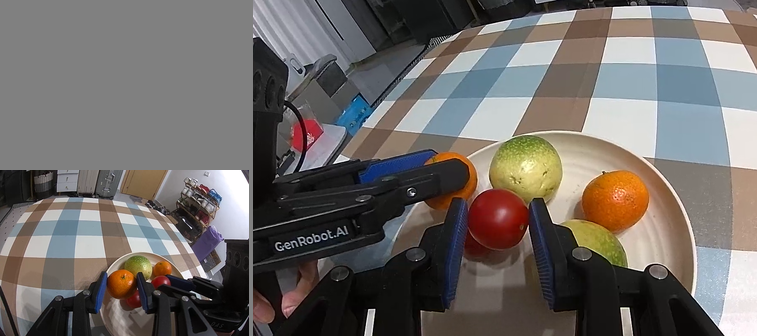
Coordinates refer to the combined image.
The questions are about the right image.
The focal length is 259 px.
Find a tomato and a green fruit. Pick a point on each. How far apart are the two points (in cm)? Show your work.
Tomato: pixel (497, 224), depth ≈ 11.6 cm
Green fruit: pixel (525, 168), depth ≈ 15.4 cm
Gap across the image ≈ 2.8 cm
Depth gap = 15.4 - 11.6 = 3.8 cm
Straight-line distance = sqrt(gap across the image^2 + depth gap^2) = sqrt(2.8^2 + 3.8^2) = 4.7 cm
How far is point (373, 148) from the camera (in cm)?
34.8
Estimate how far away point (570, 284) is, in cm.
6.9
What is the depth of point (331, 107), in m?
1.188
